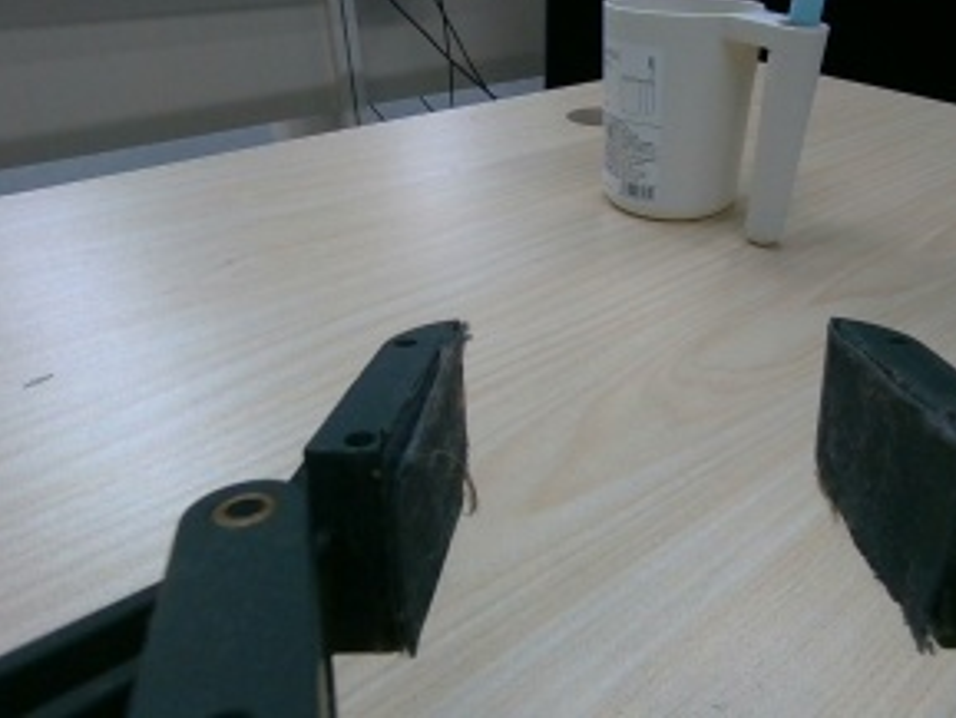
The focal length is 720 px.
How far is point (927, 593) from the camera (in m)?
0.076
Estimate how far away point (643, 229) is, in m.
0.354
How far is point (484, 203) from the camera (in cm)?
37.6
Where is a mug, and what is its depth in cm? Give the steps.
Pixel: (669, 107)
Edges: (605, 88), (802, 132)
Size in pixels = sqrt((802 - 605)^2 + (132 - 88)^2) = 202 px
Physical size: about 9.5 cm
Distance from the camera = focal length * physical size / size in pixels = 720 * 9.5 / 202 = 33.9 cm
